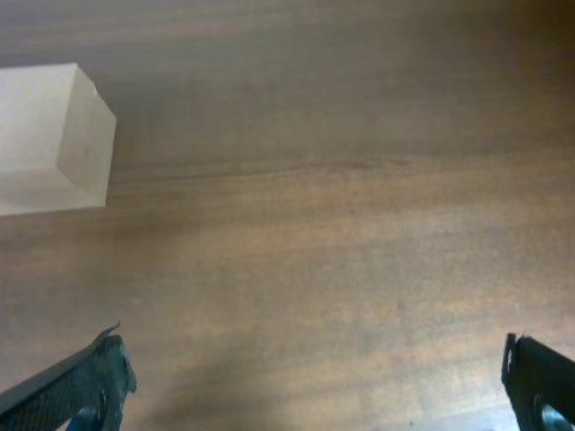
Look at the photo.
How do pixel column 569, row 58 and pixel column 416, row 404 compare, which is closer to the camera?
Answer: pixel column 416, row 404
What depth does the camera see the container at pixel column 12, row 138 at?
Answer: 42 centimetres
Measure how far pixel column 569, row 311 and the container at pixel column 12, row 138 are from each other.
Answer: 62 centimetres
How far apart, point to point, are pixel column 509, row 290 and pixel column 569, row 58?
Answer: 39 centimetres
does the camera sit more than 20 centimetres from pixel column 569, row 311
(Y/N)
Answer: Y
